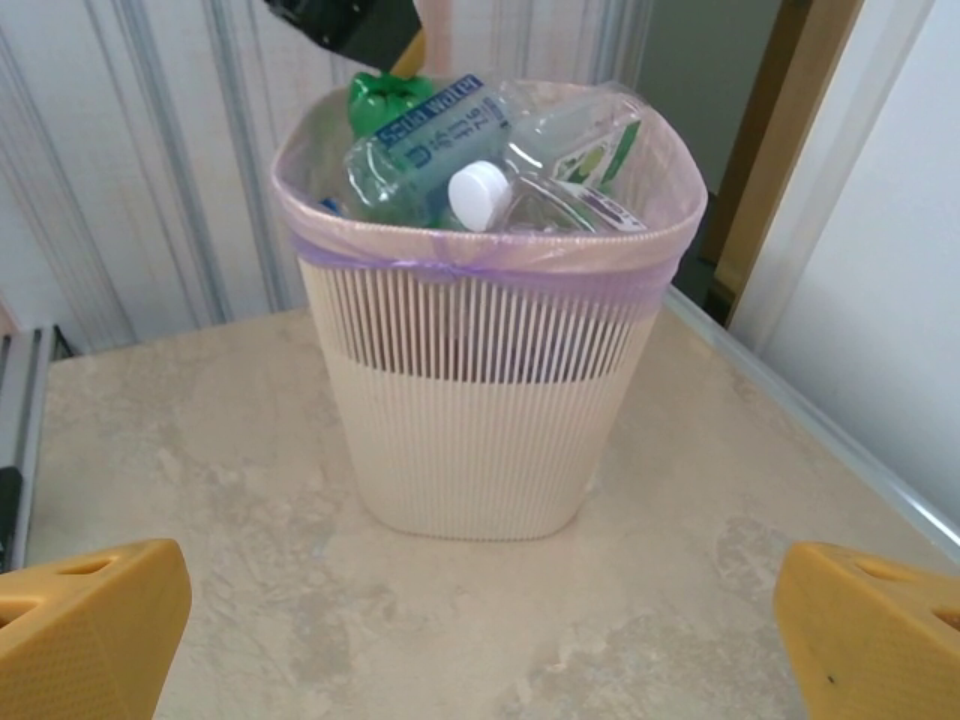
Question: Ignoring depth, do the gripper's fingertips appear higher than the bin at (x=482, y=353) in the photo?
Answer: no

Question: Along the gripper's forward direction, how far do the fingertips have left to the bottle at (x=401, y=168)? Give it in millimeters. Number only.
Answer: 297

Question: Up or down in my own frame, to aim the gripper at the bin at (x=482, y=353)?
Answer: down

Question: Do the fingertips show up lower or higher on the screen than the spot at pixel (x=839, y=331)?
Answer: lower

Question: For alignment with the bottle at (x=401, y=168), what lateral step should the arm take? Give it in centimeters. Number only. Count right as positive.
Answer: -5.0

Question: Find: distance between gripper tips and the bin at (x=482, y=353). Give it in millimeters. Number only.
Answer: 247

